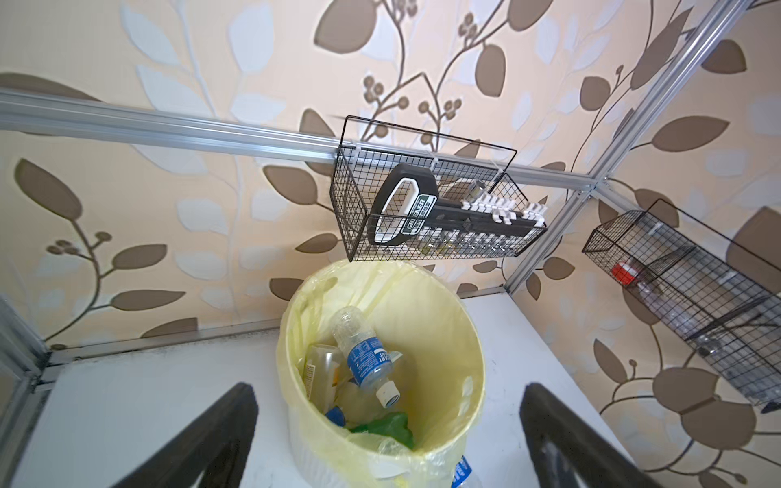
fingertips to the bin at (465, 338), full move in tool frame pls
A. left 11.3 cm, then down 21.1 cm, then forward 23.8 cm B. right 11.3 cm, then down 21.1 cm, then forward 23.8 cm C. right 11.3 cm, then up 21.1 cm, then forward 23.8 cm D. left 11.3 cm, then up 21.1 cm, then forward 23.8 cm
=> B
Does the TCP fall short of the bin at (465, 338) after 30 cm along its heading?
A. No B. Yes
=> A
